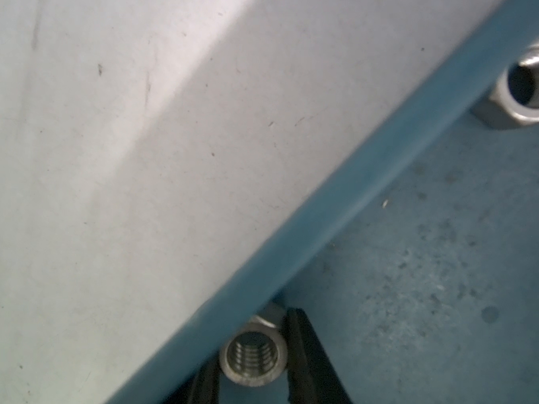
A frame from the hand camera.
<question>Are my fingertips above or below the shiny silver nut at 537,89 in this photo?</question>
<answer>below</answer>
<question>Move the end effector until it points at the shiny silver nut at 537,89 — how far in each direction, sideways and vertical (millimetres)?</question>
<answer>right by 93 mm; up by 71 mm</answer>
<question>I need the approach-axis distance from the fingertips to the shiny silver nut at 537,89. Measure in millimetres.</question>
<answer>~23 mm</answer>
